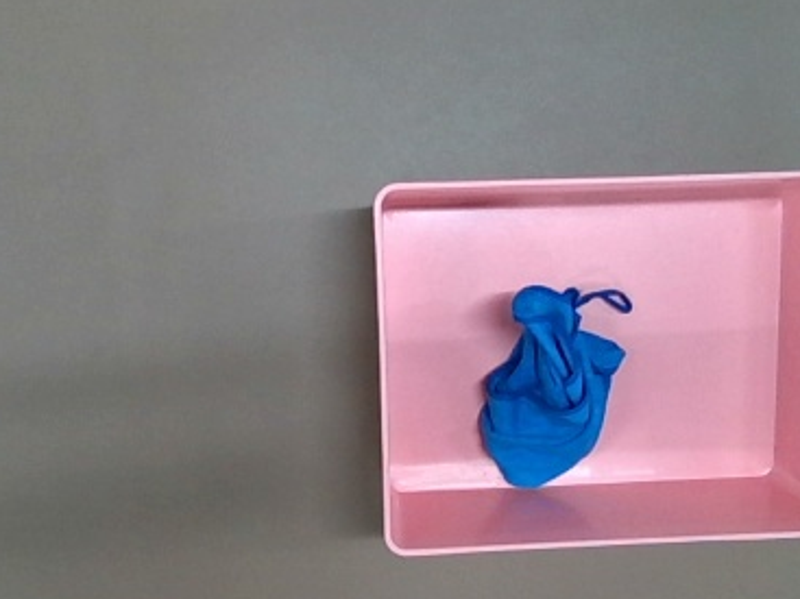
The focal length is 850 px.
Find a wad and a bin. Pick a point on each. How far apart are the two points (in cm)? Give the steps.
Wad: pixel (550, 395), depth ~ 59.6 cm
Bin: pixel (622, 532), depth ~ 56.7 cm
Gap across the image ~ 10.0 cm
Depth gap = 59.6 - 56.7 = 2.9 cm
Distance = sqrt(gap across the image**2 + depth gap**2) = sqrt(10.0**2 + 2.9**2) = 10.4 cm
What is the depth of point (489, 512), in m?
0.60
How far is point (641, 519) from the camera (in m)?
0.59
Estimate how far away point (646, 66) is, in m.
0.60
